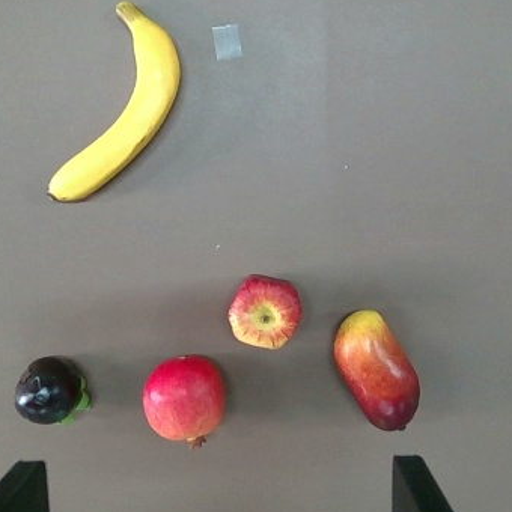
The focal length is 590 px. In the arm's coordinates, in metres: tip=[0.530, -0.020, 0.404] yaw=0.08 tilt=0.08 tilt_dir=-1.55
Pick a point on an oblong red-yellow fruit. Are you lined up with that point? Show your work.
Oblong red-yellow fruit: at (374, 365)
Going straight down, the gripper lands at: (252, 245)
Error right in the image: about 0.110 m
Error up in the image: about -0.104 m
Image right, in the arm's axes = (cos(yaw), sin(yaw)) = (cos(0.08), sin(0.08)) = (0.997, 0.080)
Image up, in the arm's axes = (-sin(yaw), cos(yaw)) = (-0.080, 0.997)
Move = error right * image right + error up * image up = 0.110 * (0.997, 0.080) + (-0.104) * (-0.080, 0.997) = (0.118, -0.095) m
New position = tip + move = (0.530, -0.020) + (0.118, -0.095) = (0.648, -0.115) m
Length of the move = sqrt(0.118^2 + (-0.095)^2) = 0.151 m
Lined up (within 0.02 m)? 0.151 >= 0.02, so no
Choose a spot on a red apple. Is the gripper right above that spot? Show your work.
Red apple: at (264, 310)
Going straight down, the gripper lands at: (252, 245)
Error right in the image: about 0.010 m
Error up in the image: about -0.050 m
Image right, in the arm's axes = (cos(yaw), sin(yaw)) = (cos(0.08), sin(0.08)) = (0.997, 0.080)
Image up, in the arm's axes = (-sin(yaw), cos(yaw)) = (-0.080, 0.997)
Move = error right * image right + error up * image up = 0.010 * (0.997, 0.080) + (-0.050) * (-0.080, 0.997) = (0.014, -0.049) m
New position = tip + move = (0.530, -0.020) + (0.014, -0.049) = (0.544, -0.069) m
Length of the move = sqrt(0.014^2 + (-0.049)^2) = 0.051 m
Lined up (within 0.02 m)? 0.051 >= 0.02, so no
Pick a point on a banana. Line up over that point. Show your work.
Banana: at (91, 169)
Going straight down, the gripper lands at: (252, 245)
Error right in the image: about -0.144 m
Error up in the image: about 0.077 m
Image right, in the arm's axes = (cos(yaw), sin(yaw)) = (cos(0.08), sin(0.08)) = (0.997, 0.080)
Image up, in the arm's axes = (-sin(yaw), cos(yaw)) = (-0.080, 0.997)
Move = error right * image right + error up * image up = -0.144 * (0.997, 0.080) + 0.077 * (-0.080, 0.997) = (-0.150, 0.065) m
New position = tip + move = (0.530, -0.020) + (-0.150, 0.065) = (0.380, 0.045) m
Length of the move = sqrt((-0.150)^2 + 0.065^2) = 0.163 m
Already lined up (within 0.02 m)? 0.163 >= 0.02, so no
